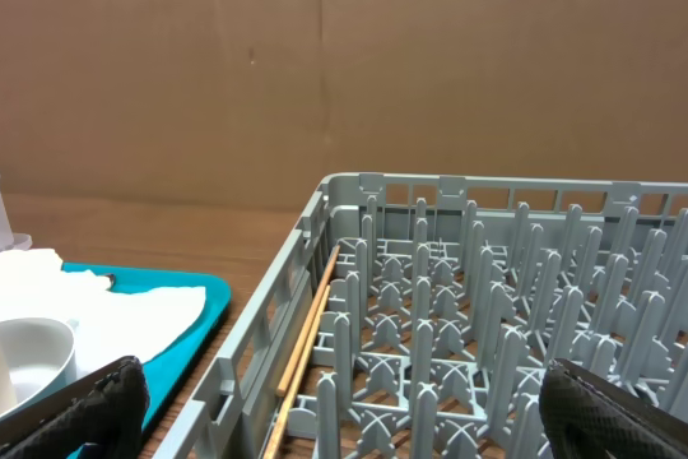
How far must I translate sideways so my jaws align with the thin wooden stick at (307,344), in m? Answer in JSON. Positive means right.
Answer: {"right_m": -0.030}
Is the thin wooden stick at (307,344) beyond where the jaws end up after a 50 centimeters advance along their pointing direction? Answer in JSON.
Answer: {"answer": false}
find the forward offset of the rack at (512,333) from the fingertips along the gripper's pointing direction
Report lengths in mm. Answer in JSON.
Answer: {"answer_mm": 132}
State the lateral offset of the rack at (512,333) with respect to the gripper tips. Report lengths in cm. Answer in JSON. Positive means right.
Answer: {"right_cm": 10.4}
